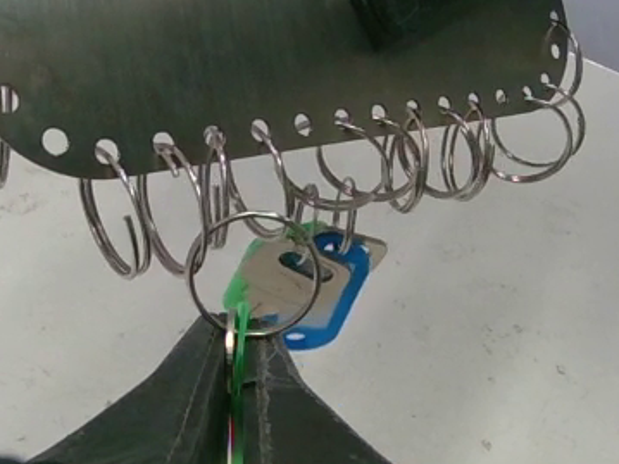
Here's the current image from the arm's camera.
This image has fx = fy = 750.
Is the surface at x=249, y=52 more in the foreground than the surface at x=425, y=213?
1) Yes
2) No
1)

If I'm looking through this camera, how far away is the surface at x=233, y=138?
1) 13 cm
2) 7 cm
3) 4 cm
1)

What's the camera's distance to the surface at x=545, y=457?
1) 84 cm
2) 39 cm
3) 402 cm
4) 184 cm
2)

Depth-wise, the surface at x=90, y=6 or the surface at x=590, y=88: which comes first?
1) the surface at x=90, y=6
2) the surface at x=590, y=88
1)

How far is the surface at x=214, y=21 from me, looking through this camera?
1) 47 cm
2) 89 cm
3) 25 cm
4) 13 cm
4)

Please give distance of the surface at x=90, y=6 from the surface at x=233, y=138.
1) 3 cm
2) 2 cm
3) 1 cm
1)

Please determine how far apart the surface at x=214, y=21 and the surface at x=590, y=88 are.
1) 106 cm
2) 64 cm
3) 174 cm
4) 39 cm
2)

